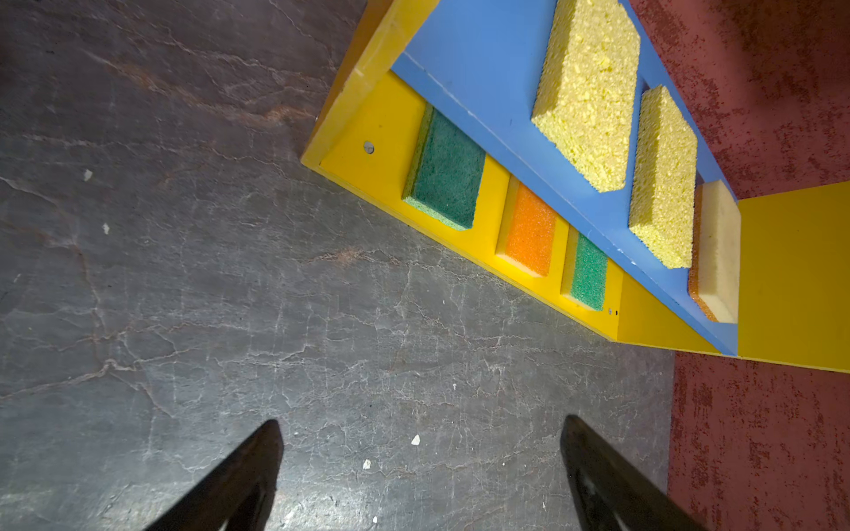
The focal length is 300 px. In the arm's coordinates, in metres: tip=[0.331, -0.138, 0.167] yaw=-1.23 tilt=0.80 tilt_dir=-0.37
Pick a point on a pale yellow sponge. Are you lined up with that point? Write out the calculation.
Pale yellow sponge: pixel (589, 80)
Spot straight below the gripper: (301, 356)
Error right in the image ≈ 0.116 m
Error up in the image ≈ 0.156 m
Image right, in the arm's axes = (cos(yaw), sin(yaw)) = (cos(-1.23), sin(-1.23)) = (0.334, -0.942)
Image up, in the arm's axes = (-sin(yaw), cos(yaw)) = (0.942, 0.334)
Move = error right · image right + error up · image up = 0.116 · (0.334, -0.942) + 0.156 · (0.942, 0.334) = (0.186, -0.057) m
Goal = tip + move = (0.331, -0.138) + (0.186, -0.057) = (0.517, -0.195) m
Distance to move = √(0.186² + (-0.057)²) = 0.195 m
Lined up (within 0.02 m)? 0.195 ≥ 0.02, so no
